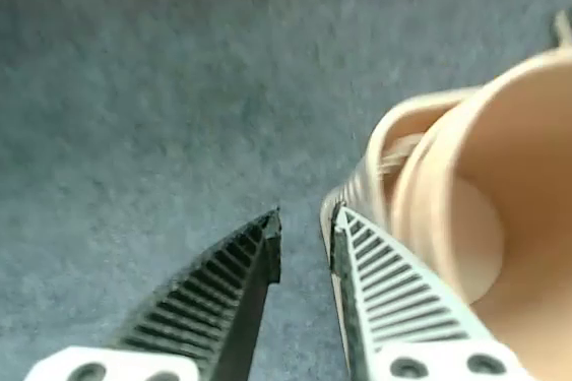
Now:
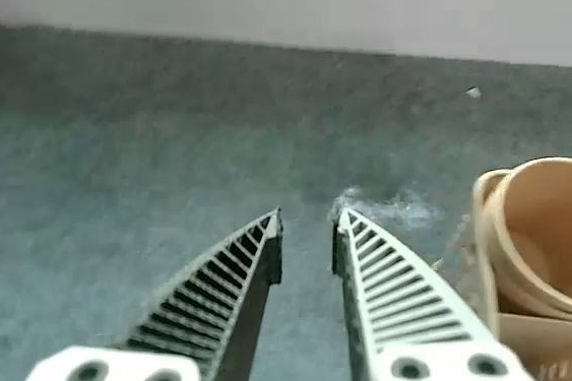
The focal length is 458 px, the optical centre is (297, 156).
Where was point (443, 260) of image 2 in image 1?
[338, 183]
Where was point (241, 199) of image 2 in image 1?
[49, 175]
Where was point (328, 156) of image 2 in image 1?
[156, 76]
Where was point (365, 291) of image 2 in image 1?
on the gripper
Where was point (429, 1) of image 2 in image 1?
out of view
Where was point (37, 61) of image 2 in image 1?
out of view
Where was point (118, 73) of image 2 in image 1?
out of view
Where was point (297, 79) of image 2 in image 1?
out of view
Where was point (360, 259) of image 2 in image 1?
on the gripper
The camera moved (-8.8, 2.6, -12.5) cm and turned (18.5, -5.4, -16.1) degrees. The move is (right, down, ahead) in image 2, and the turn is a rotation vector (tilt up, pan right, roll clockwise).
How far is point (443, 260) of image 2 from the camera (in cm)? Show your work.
Match in image 1: (338, 183)
Lens distortion: small
Without the rotation = (338, 183) rotated by (-18.5, 5.4, 16.1) degrees = (355, 357)
Disparity in y = 357 - 260 = 97 px
Pixels from centre = 357 - 156 = 201 px
Depth = (focal length * move down - pixels from centre * move ahead) / disparity = (458 * 2.6 - 201 * (-12.5)) / 97 = (1190.8 - (-2512.5)) / 97 = 3703.3 / 97 = 38.2 cm
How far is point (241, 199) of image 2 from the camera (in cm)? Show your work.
Match in image 1: (49, 175)
Lens distortion: small
Without the rotation = (49, 175) rotated by (-18.5, 5.4, 16.1) degrees = (77, 258)
Disparity in x = 77 - 241 = -164 px
Pixels from centre = 77 - 297 = -220 px
Depth = (focal length * move right - pixels from centre * move ahead) / disparity = (458 * (-8.8) - (-220) * (-12.5)) / (-164) = (-4030.4 - 2750) / (-164) = -6780.4 / (-164) = 41.3 cm
